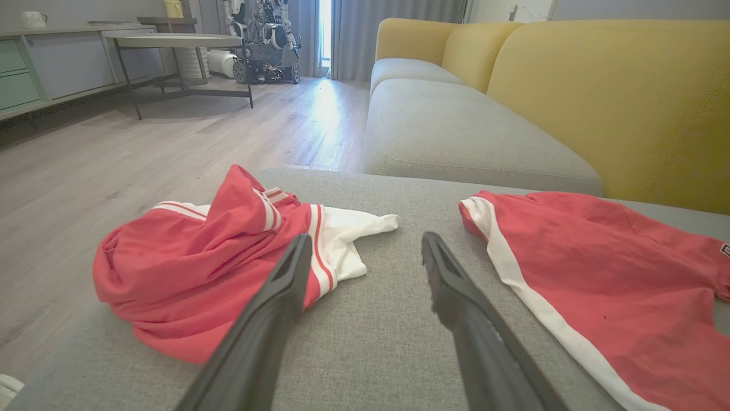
(1) What's the camera's distance to the round table located at (177, 41) (inches)?
Solution: 62.4 inches
(2) What's the extra depth of the spot at (177, 68) beyond the spot at (665, 166) (inches)?
Solution: 69.6 inches
(3) Which is the more distant of the spot at (134, 123) and the spot at (324, 101)?
Solution: The spot at (324, 101)
(4) From this vantage point, how far off is the jersey located at (188, 268) (inches)?
Solution: 7.8 inches
(5) What distance is there between the sofa located at (599, 97) and the spot at (134, 123) (inches)?
Solution: 88.9 inches
